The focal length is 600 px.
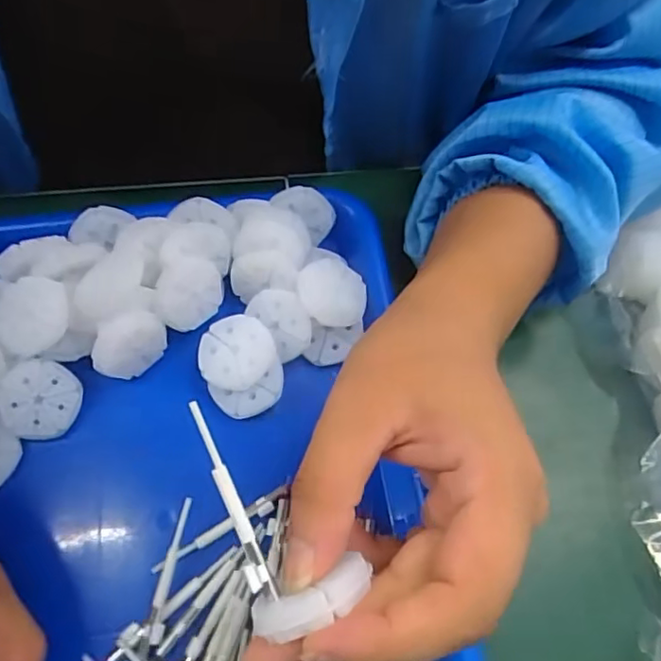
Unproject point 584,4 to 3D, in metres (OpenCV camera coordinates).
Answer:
(0.117, -0.150, 0.278)

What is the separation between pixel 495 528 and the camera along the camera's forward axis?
0.564ft

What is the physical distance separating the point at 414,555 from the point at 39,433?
0.196 m

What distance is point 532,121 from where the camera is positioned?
27.5cm

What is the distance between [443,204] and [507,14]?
9.0 centimetres

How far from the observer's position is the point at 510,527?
0.568 ft

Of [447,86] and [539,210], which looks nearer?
[539,210]

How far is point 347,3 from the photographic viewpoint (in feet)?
0.804

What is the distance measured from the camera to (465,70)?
0.312 metres

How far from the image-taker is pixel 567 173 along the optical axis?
0.916 ft

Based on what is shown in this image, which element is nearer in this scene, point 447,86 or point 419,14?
point 419,14

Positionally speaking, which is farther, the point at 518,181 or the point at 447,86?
the point at 447,86

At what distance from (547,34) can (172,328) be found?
0.773 feet

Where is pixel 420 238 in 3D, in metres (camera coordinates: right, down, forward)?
(0.048, -0.049, 0.321)

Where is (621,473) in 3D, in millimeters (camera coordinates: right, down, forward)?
(149, 73, 307)

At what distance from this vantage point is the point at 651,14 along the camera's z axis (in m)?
0.281

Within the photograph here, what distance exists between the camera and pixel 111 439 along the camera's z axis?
0.970 ft

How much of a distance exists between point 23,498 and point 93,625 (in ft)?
0.221

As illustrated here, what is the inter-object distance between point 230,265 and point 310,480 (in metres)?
0.158

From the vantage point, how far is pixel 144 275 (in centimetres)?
29.4

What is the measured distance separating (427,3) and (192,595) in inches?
11.24
